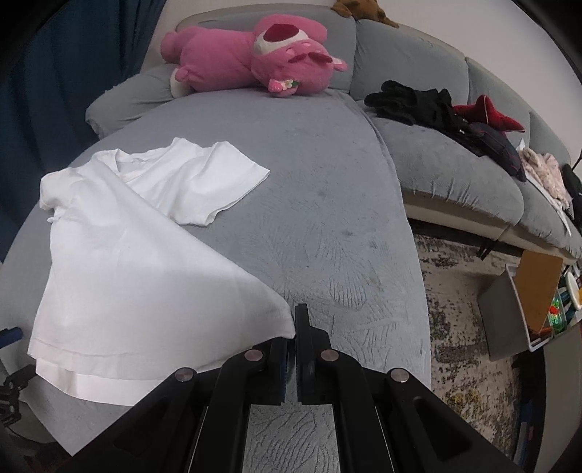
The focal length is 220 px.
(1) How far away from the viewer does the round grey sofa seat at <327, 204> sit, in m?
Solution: 0.24 metres
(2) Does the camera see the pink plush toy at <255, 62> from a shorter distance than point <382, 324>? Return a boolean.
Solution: false
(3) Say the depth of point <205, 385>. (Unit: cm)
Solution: 6 centimetres
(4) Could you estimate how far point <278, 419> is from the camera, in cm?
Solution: 12 centimetres
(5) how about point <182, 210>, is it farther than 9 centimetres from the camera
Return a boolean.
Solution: true
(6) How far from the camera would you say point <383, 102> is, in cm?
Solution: 56 centimetres
